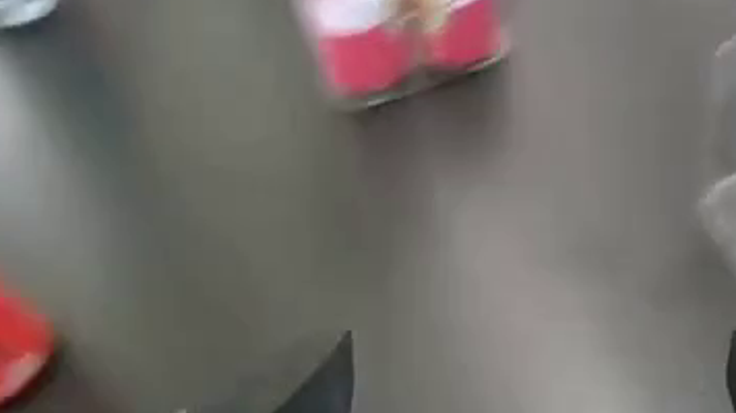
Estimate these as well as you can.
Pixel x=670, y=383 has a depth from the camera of 0.341 meters.
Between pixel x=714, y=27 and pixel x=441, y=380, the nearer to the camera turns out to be pixel x=441, y=380.
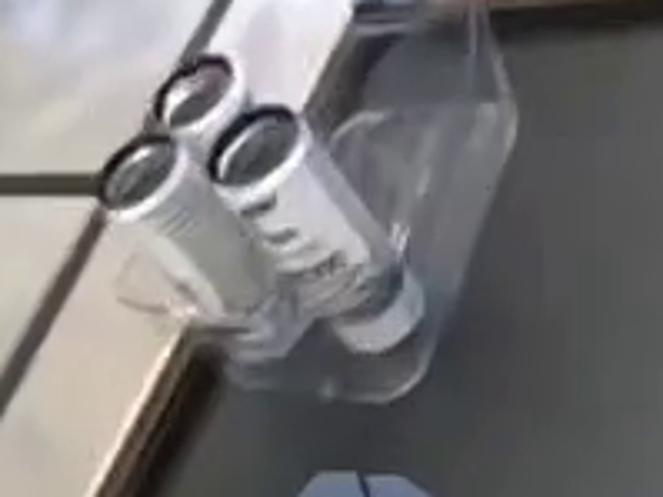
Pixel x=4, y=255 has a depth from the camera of 2.400 meters.
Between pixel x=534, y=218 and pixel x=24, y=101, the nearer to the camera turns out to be pixel x=534, y=218.
